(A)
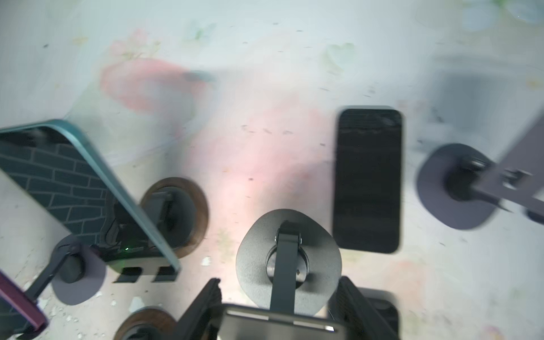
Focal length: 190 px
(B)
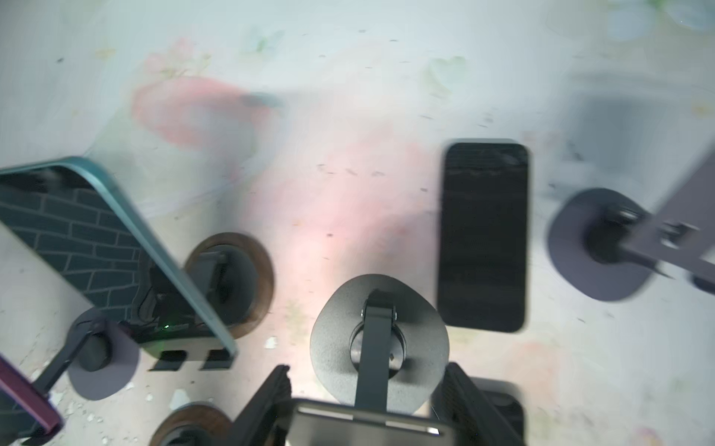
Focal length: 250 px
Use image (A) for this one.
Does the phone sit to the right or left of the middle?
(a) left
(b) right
(b) right
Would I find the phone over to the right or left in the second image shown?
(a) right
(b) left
(a) right
